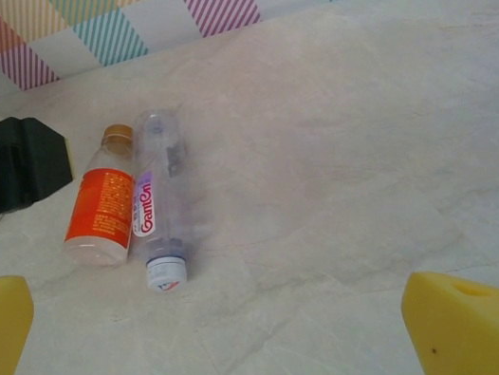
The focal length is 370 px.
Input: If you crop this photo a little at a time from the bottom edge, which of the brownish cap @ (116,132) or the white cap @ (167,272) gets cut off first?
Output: The white cap
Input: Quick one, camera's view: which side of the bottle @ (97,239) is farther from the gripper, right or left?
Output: Left
